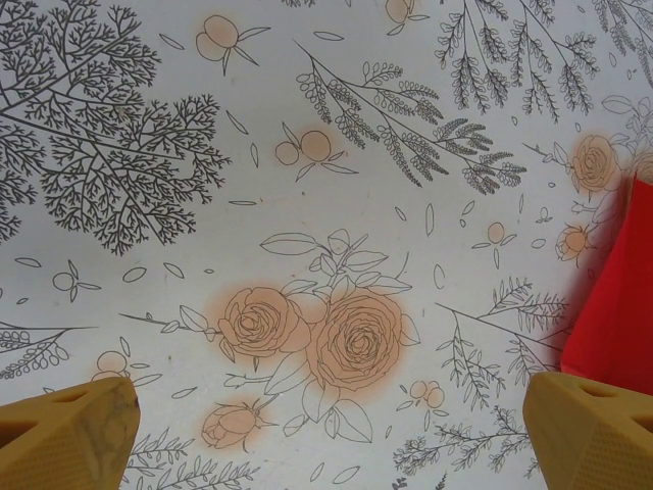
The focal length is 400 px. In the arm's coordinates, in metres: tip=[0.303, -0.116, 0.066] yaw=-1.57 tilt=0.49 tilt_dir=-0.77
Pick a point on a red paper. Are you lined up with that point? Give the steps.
Red paper: at (608, 349)
Where the gripper would land: (274, 326)
Gap right in the image ≈ 0.172 m
Gap up in the image ≈ -0.032 m
Image right, in the arm's axes = (cos(yaw), sin(yaw)) = (cos(-1.57), sin(-1.57)) = (0.001, -1.000)
Image up, in the arm's axes = (-sin(yaw), cos(yaw)) = (1.000, 0.001)
Move = gap right × image right + gap up × image up = 0.172 × (0.001, -1.000) + (-0.032) × (1.000, 0.001) = (-0.032, -0.172) m
New position = tip + move = (0.303, -0.116) + (-0.032, -0.172) = (0.271, -0.288) m
Distance to move = √((-0.032)² + (-0.172)²) = 0.175 m
Lined up (within 0.02 m)? 0.175 ≥ 0.02, so no
